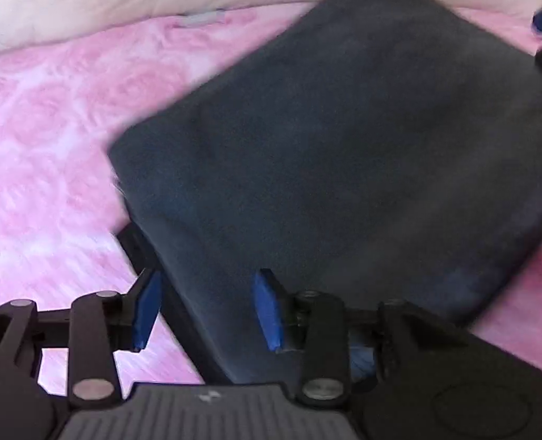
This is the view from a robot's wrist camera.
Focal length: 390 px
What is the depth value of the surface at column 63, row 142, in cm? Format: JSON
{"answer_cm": 32.4}
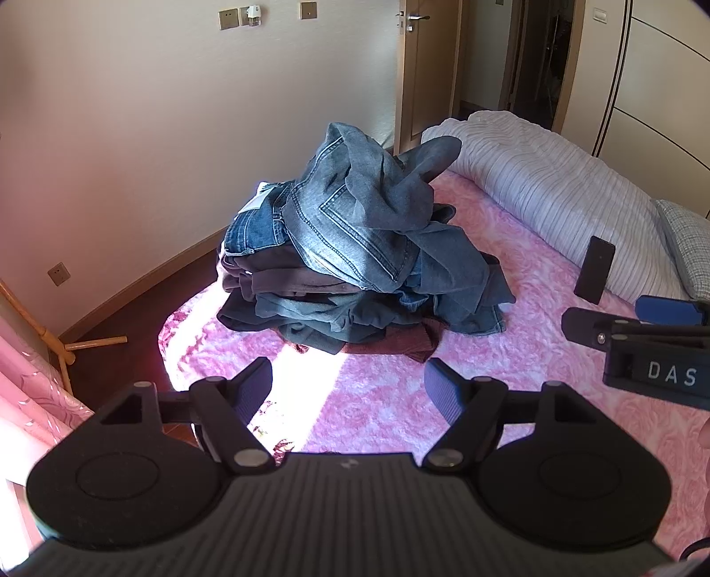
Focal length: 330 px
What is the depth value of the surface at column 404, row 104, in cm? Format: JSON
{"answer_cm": 140.6}
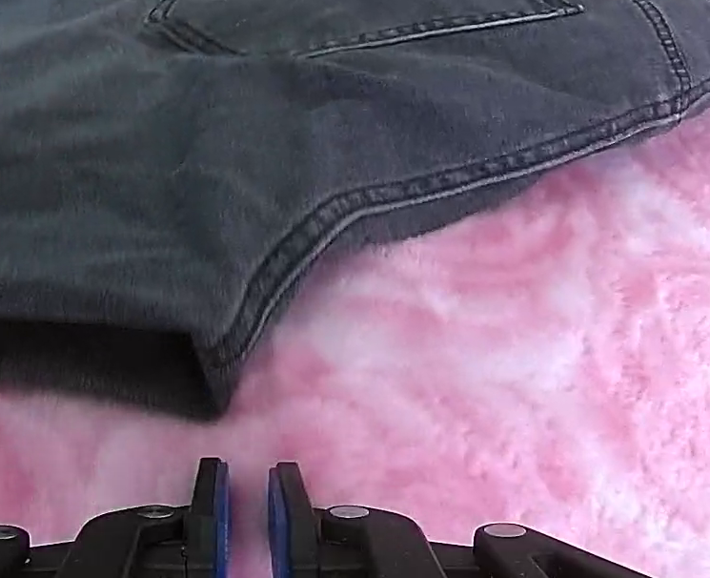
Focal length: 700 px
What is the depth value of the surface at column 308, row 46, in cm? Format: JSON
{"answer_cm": 22.1}
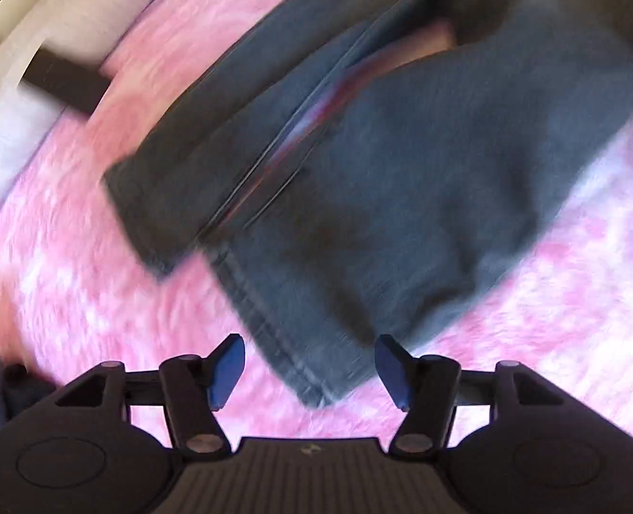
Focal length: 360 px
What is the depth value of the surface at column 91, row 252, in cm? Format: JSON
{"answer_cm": 29.4}
